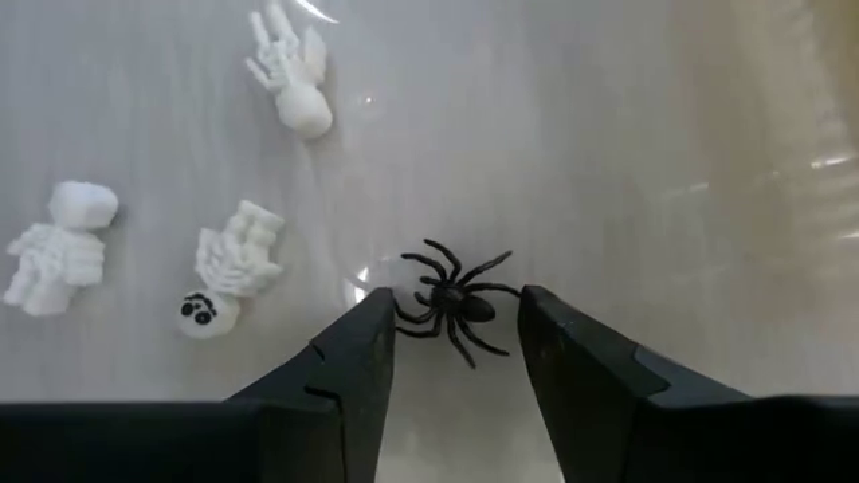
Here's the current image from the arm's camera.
How far are you from the black spider at <454, 298>? Measure from the fingertips. [m]
Answer: roughly 0.006 m
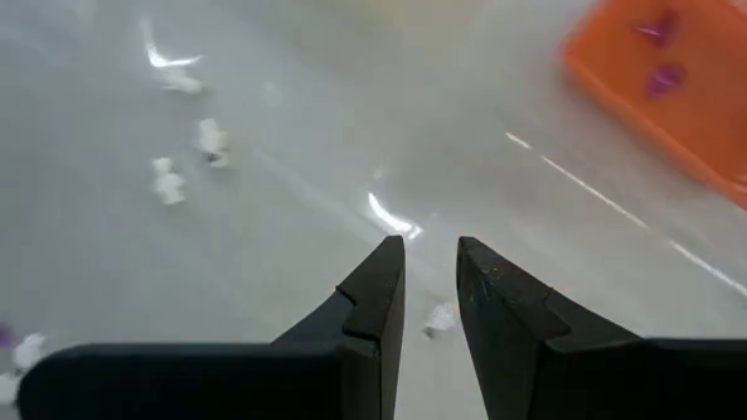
How far are you from the orange basket at <706, 80>? Measure from the fingertips. [m]
Answer: roughly 0.247 m
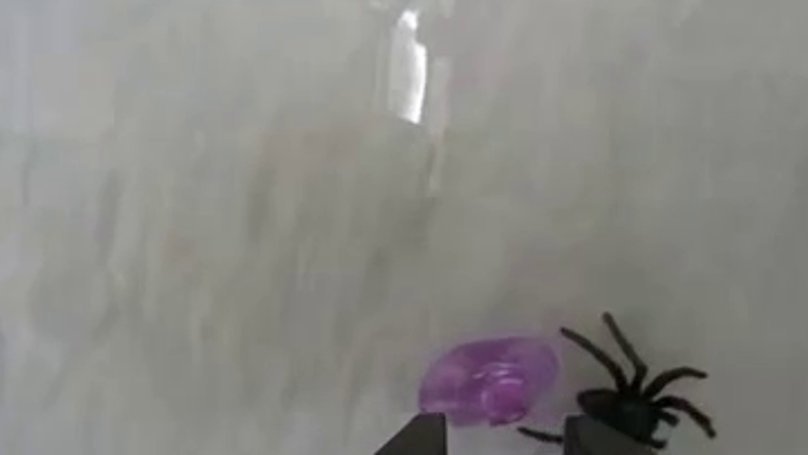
How far are you from the black spider at <639, 409>? Measure from the fingertips. [m]
Answer: roughly 0.034 m
